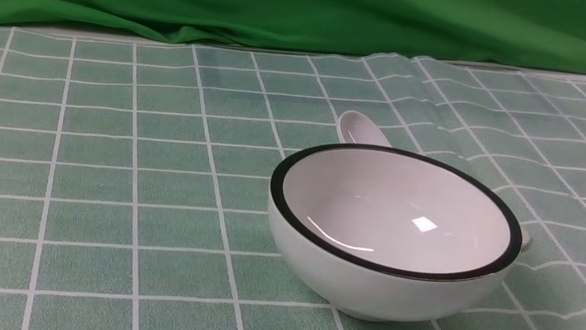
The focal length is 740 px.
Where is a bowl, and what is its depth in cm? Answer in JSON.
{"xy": [396, 234], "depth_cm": 37.1}
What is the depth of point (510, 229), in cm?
33.4
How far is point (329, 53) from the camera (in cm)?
63.3
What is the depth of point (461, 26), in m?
0.634
